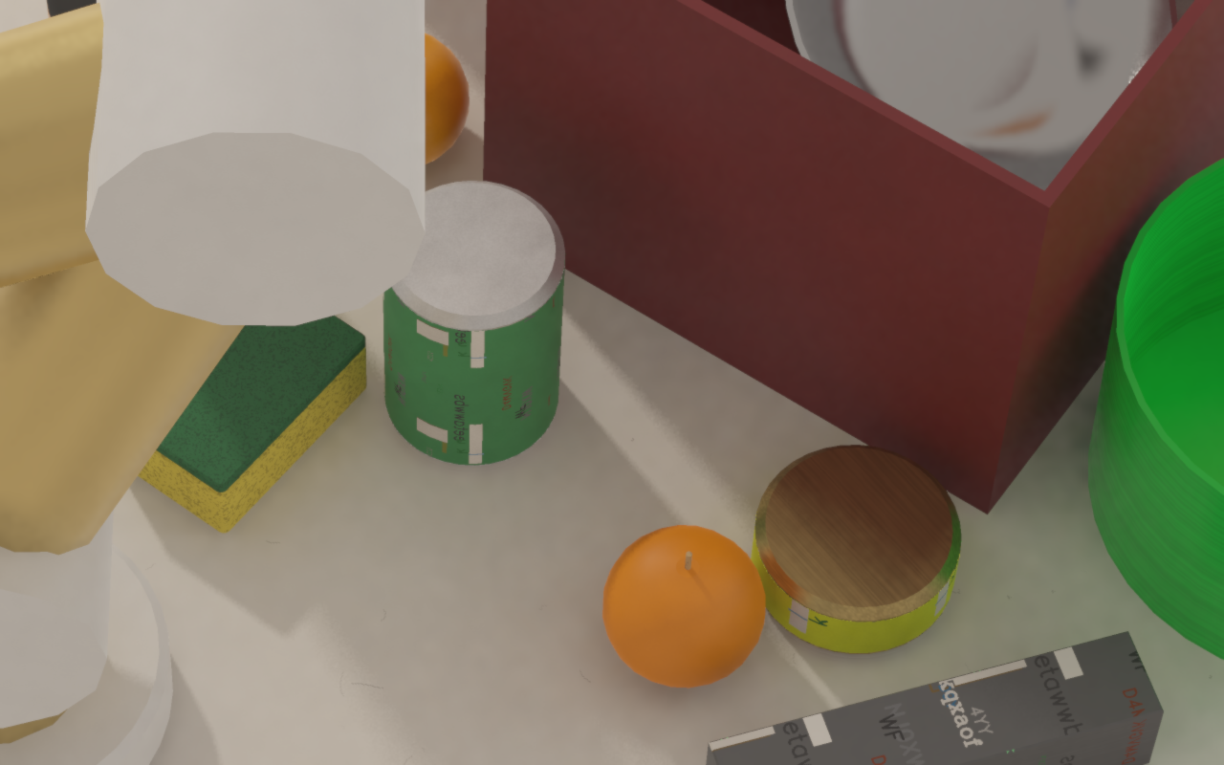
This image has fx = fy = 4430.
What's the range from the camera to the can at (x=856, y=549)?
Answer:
1.81m
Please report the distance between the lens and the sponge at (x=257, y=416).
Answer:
1.83m
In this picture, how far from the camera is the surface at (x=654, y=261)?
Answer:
1.87m
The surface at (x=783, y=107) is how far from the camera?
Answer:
1.73m
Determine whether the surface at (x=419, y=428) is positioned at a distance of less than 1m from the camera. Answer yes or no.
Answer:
no
